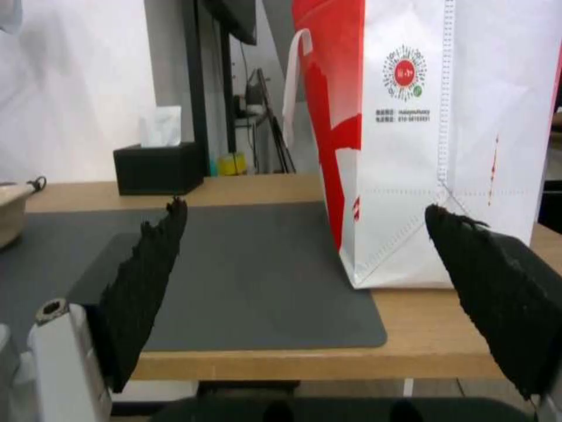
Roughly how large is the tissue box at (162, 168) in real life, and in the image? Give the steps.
Real span ≈ 23.0 cm
Opposite edges: (116, 171), (202, 167)
Apparent span = sqrt((202 - 116)^2 + (171 - 167)^2) = 86 px
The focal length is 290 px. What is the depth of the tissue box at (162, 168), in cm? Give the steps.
Depth = focal length * real span / apparent span = 290 * 23.0 / 86 = 77.6 cm
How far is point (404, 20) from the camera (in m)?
0.312
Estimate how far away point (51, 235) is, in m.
0.577
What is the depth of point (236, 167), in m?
1.175
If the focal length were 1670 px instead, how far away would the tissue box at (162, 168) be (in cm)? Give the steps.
Depth = focal length * real span / apparent span = 1670 * 23.0 / 86 = 446.6 cm
